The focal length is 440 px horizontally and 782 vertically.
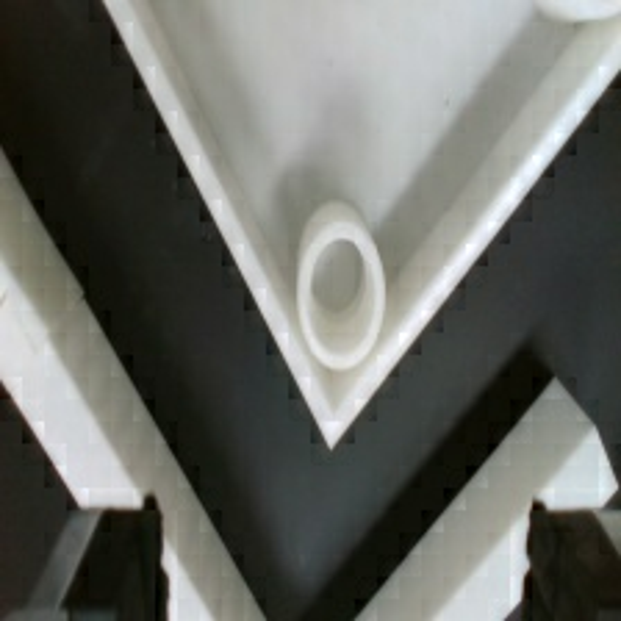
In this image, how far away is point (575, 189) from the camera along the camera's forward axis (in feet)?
0.62

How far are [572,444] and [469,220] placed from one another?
72 mm

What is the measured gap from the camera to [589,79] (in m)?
0.16

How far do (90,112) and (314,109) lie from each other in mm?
89

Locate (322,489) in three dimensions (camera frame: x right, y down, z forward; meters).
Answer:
(0.004, 0.048, 0.204)

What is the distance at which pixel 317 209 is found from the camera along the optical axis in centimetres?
18.3

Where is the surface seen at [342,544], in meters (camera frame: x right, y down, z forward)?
(0.013, 0.064, 0.210)

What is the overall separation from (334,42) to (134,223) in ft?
0.30

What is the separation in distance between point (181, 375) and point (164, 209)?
4.2cm

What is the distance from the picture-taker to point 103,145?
0.18 metres

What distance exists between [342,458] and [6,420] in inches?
5.90

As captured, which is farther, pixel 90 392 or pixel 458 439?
pixel 458 439

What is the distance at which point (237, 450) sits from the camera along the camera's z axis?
0.656 ft

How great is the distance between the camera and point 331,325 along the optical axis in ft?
0.62

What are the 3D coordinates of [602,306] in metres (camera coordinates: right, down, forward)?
(0.130, 0.000, 0.198)

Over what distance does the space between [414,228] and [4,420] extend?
0.612 feet

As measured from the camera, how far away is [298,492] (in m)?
0.20

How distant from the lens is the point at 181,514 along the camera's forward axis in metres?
0.19

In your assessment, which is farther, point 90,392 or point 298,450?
point 298,450

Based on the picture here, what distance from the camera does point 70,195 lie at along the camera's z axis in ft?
0.59
